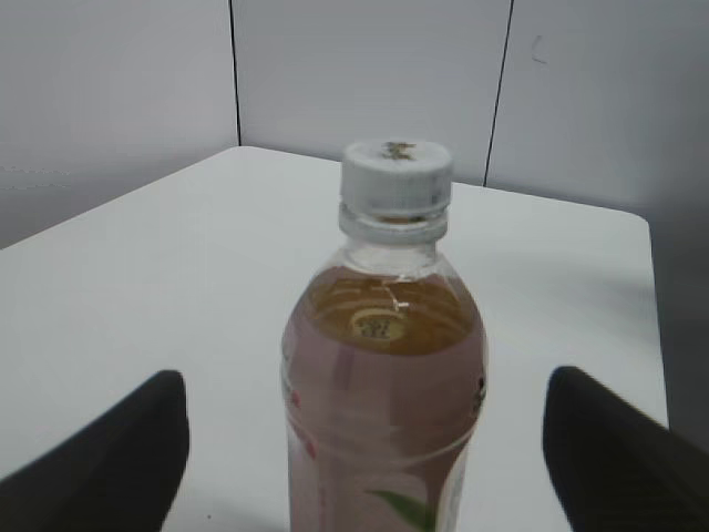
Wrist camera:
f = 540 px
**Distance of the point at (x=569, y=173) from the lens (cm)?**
67.4cm

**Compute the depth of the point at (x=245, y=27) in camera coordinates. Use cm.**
75.5cm

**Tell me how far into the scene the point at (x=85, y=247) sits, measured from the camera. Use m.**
0.524m

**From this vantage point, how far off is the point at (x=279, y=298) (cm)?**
46.1cm

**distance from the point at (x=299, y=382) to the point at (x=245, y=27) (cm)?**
71.0cm

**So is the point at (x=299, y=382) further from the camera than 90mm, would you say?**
yes

